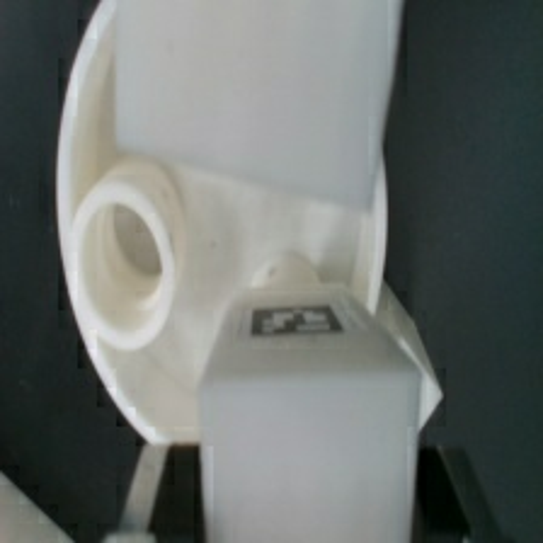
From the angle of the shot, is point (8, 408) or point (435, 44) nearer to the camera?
point (435, 44)

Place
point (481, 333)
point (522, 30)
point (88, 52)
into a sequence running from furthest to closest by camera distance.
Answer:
1. point (481, 333)
2. point (522, 30)
3. point (88, 52)

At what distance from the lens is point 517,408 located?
0.16 m

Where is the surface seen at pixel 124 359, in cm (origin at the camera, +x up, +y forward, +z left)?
(-1.7, 12.8, 5.0)

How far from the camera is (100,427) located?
0.17 meters

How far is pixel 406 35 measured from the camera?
129 mm

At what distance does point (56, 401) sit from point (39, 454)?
19 millimetres

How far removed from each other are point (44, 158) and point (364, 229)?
0.12 meters

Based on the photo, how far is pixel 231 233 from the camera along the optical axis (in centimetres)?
13.9

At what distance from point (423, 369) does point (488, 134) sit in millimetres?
55

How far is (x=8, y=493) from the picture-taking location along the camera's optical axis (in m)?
0.17

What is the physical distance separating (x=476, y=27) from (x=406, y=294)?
0.190 feet

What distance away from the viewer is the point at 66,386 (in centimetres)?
16.1

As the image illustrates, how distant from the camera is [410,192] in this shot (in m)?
0.14

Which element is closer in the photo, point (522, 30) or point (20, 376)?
point (522, 30)

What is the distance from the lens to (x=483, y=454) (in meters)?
0.17

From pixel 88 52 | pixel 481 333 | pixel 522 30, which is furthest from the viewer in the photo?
pixel 481 333

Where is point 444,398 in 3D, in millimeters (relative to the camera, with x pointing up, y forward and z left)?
(-31, 162, -71)

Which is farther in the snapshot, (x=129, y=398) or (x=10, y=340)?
(x=10, y=340)

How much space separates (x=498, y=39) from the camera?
0.13 meters

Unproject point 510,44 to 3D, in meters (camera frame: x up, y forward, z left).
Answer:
(0.042, 0.130, -0.080)

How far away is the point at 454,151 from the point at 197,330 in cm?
10.1

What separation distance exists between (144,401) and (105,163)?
0.05 metres
